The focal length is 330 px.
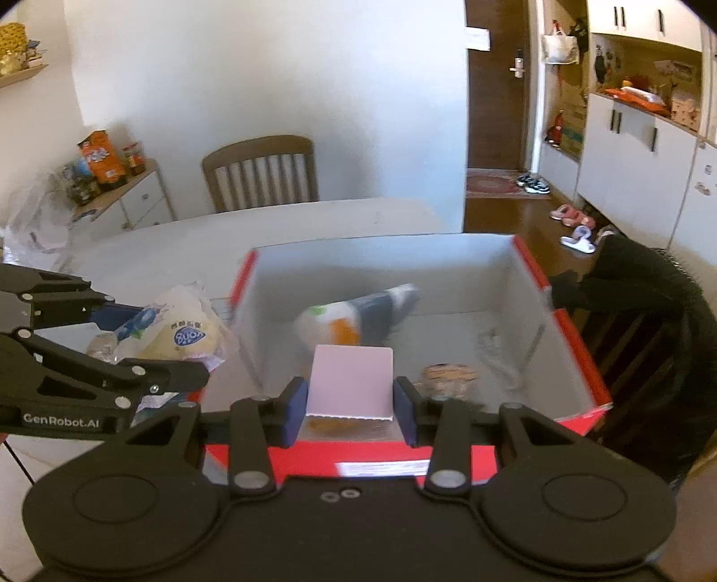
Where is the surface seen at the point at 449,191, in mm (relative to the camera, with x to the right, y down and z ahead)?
(403, -478, 1290)

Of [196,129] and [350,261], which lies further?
[196,129]

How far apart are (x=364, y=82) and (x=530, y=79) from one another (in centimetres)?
214.5

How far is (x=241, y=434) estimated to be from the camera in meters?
0.073

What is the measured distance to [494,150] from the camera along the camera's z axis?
258.9 cm

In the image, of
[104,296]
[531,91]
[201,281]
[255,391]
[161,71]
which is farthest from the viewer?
[531,91]

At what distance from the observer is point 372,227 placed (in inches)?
22.04

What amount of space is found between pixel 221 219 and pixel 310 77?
733mm

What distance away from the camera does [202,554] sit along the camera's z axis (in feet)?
0.118

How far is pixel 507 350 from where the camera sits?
334 millimetres

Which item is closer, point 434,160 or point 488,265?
point 488,265

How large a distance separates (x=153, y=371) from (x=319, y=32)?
1.230 metres

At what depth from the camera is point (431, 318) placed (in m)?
0.382

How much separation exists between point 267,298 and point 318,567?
13.72 inches

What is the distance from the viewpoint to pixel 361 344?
293mm

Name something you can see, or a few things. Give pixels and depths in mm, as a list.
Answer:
- pink block (352, 380): 149 mm
- wooden chair (260, 175): 1228 mm
- snack packet (179, 331): 160 mm

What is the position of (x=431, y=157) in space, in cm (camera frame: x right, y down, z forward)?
(31.4, -58.7, 120.0)

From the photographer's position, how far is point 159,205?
120.8cm
